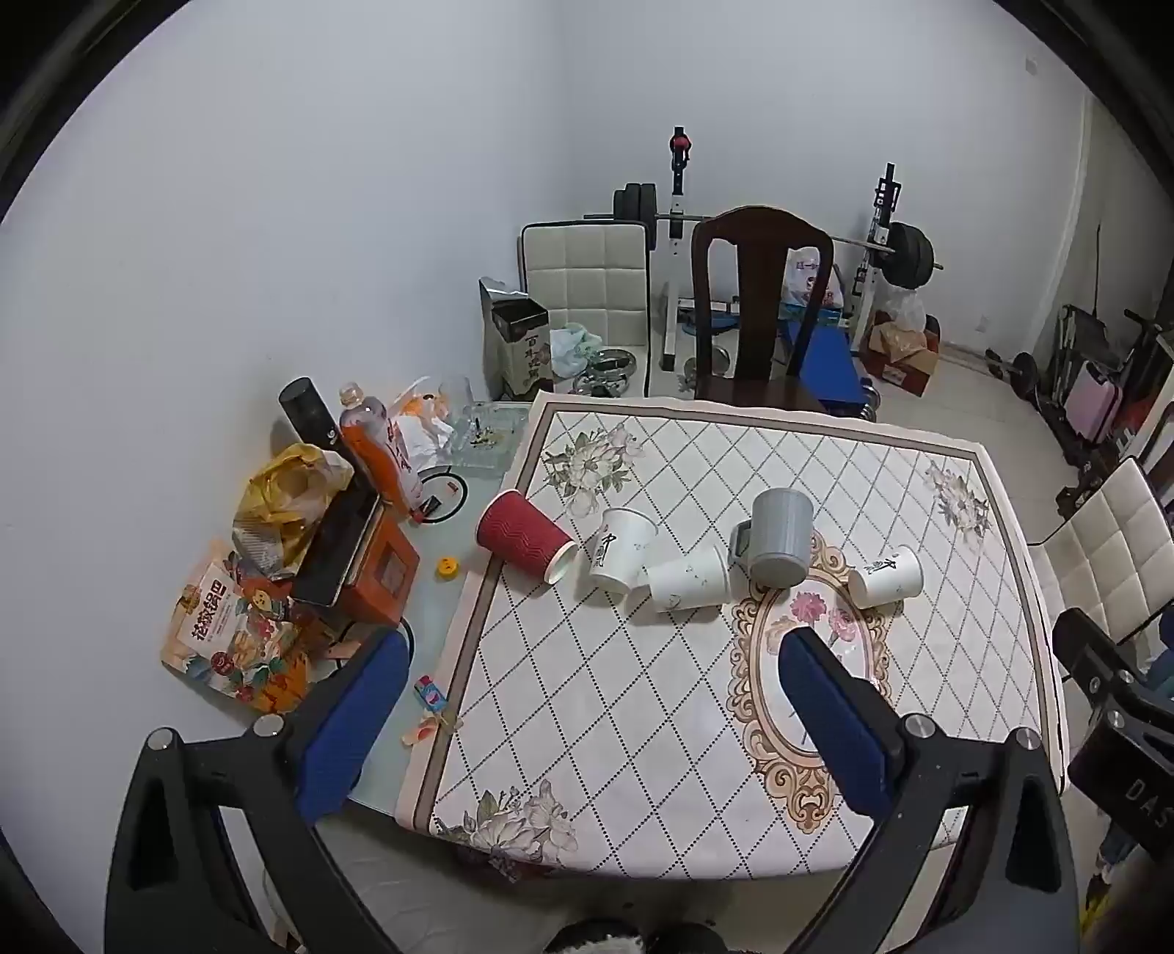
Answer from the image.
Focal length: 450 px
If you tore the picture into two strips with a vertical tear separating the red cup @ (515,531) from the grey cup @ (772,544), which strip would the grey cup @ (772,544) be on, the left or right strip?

Right.

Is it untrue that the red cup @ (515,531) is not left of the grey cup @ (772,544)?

Yes.

